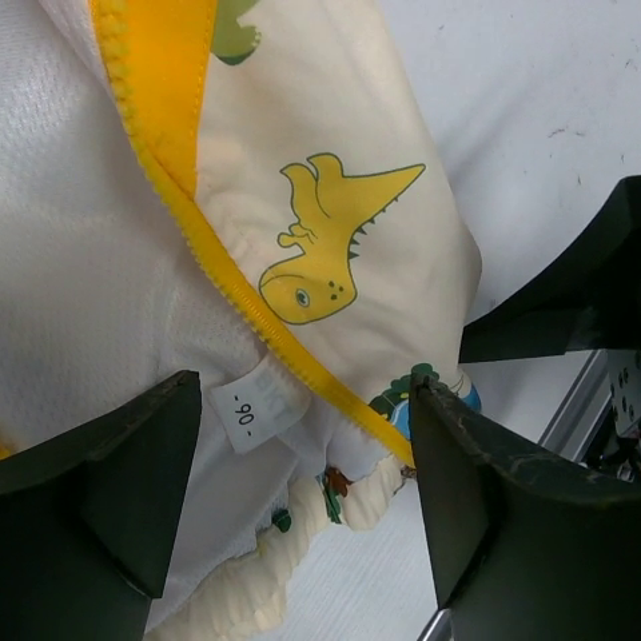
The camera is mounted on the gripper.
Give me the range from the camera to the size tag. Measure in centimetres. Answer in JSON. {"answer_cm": 16.2}
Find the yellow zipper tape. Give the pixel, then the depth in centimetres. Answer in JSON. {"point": [218, 274], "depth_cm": 14.3}
